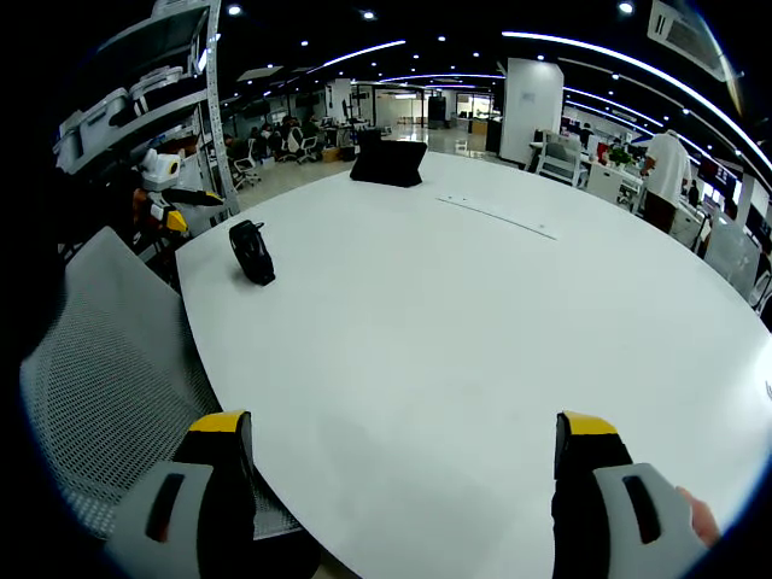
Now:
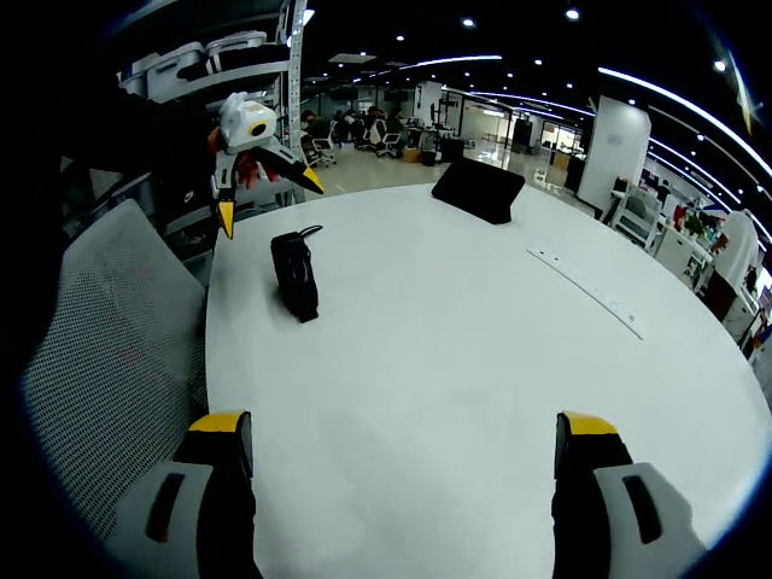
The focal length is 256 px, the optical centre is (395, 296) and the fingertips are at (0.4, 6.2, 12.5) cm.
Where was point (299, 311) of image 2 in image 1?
[261, 278]
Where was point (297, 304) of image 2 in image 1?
[258, 274]
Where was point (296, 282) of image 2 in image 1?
[254, 256]
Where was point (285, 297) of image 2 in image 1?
[247, 271]
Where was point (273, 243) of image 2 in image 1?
[230, 231]
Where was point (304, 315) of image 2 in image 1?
[265, 280]
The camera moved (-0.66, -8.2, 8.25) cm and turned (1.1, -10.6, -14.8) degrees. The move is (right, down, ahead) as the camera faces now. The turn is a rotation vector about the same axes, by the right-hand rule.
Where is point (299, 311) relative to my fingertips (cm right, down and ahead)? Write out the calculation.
Same point in image 1: (261, 278)
Lens distortion: too large to triangulate
Depth ~ 29.7 cm
Right of the camera ~ -11.7 cm
Down from the camera ~ 1.9 cm
From the fingertips = (right, down, depth) - fingertips = (-11.7, 1.9, 29.7) - (0.4, 6.2, 12.5) = (-12.1, -4.3, 17.2) cm
Between the fingers? no
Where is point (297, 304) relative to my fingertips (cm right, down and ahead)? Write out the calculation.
Same point in image 1: (258, 274)
Lens distortion: too large to triangulate
Depth ~ 29.4 cm
Right of the camera ~ -11.9 cm
Down from the camera ~ 1.0 cm
From the fingertips = (right, down, depth) - fingertips = (-11.9, 1.0, 29.4) - (0.4, 6.2, 12.5) = (-12.3, -5.2, 16.9) cm
Between the fingers? no
